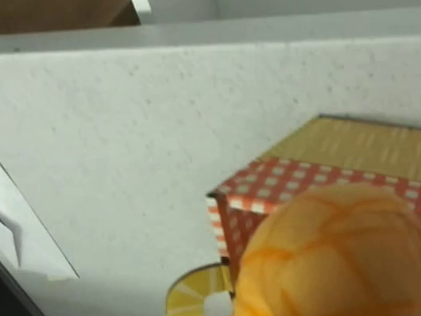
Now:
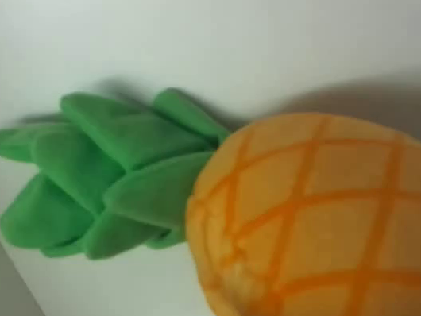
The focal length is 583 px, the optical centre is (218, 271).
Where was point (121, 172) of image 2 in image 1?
out of view
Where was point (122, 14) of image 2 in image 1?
out of view
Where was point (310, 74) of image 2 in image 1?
out of view
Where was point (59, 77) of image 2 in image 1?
out of view
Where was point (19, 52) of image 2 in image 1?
out of view
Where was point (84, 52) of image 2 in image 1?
out of view
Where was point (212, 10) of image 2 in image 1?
out of view
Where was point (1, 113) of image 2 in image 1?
out of view
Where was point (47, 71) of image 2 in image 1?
out of view
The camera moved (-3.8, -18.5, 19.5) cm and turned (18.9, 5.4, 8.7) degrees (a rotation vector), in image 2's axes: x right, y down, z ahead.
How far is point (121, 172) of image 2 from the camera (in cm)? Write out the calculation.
Match in image 1: out of view, so can't triangulate
Depth ≈ 17.4 cm
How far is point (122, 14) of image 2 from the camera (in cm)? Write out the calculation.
Match in image 1: out of view, so can't triangulate
Depth ≈ 17.0 cm
